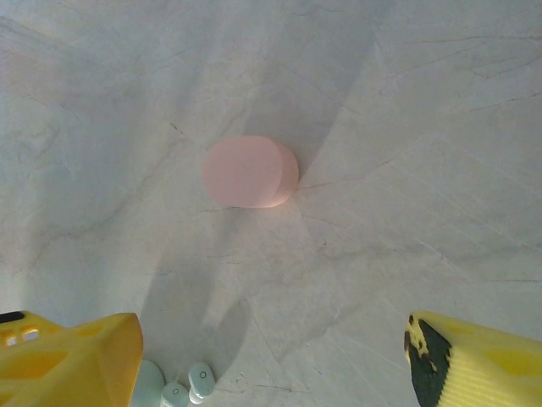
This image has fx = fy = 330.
Seen from the camera, of the point at x=257, y=45 and the point at x=508, y=158 the further one is the point at x=257, y=45.
Along the optical axis, the point at x=291, y=79 is offset behind the point at x=512, y=290 by 0.065 metres.
Relative to the camera, the point at x=271, y=103 sits at a depth of 0.210 metres.
Looking through the camera, the point at x=327, y=61 is about 0.190 metres away.
The z-distance from the camera to the point at x=83, y=94 is 0.339 metres.
